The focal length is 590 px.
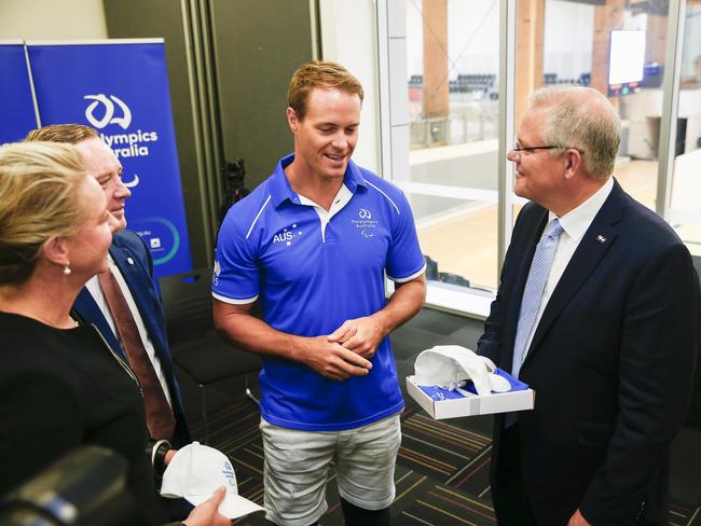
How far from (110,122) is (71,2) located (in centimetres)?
207

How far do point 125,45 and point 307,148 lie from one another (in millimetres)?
2794

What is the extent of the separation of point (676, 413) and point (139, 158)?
3595 mm

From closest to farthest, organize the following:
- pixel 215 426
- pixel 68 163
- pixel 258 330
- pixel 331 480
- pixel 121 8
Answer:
pixel 68 163, pixel 258 330, pixel 331 480, pixel 215 426, pixel 121 8

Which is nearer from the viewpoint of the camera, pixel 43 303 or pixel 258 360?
pixel 43 303

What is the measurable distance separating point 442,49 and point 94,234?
14.8 ft

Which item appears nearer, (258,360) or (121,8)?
(258,360)

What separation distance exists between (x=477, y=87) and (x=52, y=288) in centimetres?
450

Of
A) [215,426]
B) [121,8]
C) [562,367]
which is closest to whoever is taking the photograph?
[562,367]

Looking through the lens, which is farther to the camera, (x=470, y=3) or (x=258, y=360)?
(x=470, y=3)

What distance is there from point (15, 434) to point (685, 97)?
3.94m

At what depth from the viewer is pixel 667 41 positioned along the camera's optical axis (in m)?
3.49

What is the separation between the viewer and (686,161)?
3.70 m

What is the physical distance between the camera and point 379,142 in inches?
192

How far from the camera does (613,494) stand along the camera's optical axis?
1357 millimetres

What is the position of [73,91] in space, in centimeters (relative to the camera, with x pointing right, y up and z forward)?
(-177, 110, 379)

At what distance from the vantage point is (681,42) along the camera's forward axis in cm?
348

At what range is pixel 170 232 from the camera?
424cm

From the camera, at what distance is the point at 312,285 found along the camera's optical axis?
5.66ft

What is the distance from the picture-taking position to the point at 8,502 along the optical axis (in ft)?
1.06

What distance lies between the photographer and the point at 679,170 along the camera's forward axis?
370 cm

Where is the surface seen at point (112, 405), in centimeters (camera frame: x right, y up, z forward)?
(-43, -26, 106)

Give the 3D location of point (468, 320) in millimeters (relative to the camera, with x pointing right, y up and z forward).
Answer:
(951, -465, 4766)
